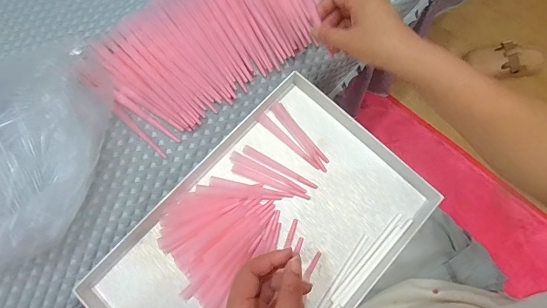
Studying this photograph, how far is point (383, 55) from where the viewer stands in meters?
0.345

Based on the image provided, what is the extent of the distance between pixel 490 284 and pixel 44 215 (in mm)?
538

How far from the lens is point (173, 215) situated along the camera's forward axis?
0.404 metres

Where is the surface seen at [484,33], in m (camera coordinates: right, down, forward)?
(0.705, -0.401, 1.065)

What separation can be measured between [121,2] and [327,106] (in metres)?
0.365

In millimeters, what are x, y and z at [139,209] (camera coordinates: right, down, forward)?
(-183, 77, 437)

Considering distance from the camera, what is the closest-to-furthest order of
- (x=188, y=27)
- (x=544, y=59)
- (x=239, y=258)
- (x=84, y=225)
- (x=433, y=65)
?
(x=433, y=65) < (x=239, y=258) < (x=84, y=225) < (x=188, y=27) < (x=544, y=59)

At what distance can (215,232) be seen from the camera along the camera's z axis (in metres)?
0.388

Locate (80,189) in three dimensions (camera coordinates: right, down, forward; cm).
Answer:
(-23.7, 4.4, 39.1)

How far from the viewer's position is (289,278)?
0.291m

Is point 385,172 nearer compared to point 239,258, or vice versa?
point 239,258

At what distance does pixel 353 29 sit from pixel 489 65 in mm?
846

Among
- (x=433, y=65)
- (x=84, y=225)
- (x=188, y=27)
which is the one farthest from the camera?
(x=188, y=27)

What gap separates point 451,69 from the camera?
0.321 meters

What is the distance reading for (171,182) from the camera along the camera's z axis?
1.442 ft

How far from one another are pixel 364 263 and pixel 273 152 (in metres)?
0.182

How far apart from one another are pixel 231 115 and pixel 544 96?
1.058 meters

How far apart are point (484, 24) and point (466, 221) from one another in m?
0.663

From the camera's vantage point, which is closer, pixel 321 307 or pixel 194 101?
pixel 321 307

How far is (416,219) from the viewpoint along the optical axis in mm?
407

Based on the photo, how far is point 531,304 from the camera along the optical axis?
241 mm

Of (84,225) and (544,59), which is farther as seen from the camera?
(544,59)

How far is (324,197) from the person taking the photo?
16.42 inches
